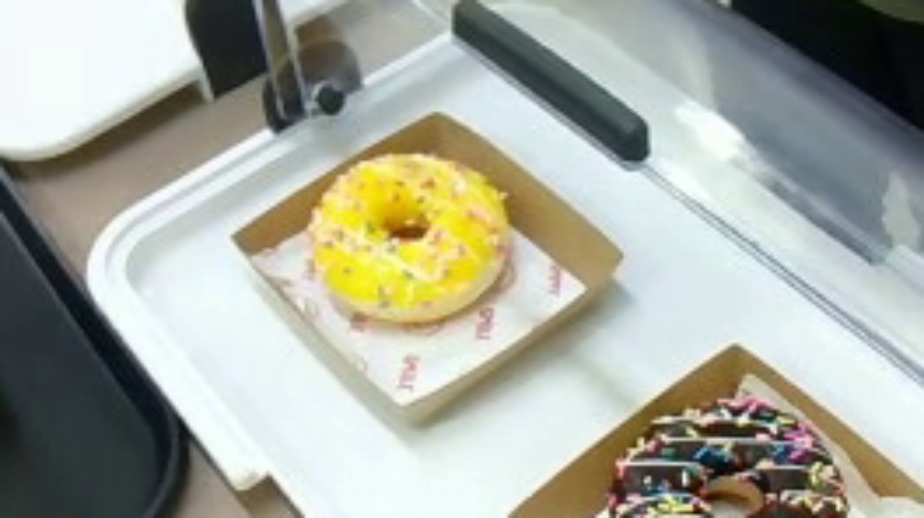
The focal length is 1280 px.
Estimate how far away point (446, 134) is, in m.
0.644
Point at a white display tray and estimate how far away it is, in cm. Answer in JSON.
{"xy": [50, 40], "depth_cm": 75.8}
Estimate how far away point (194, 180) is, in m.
0.644
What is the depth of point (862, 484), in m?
0.484
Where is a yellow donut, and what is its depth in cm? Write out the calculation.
Pixel: (411, 232)
Opposite edges: (313, 239), (509, 239)
Apparent size = 509 − 313 = 196 px
Real size ≈ 8.7 cm
Depth = focal length × real size ÷ apparent size = 1280 × 8.7 ÷ 196 = 56.8 cm
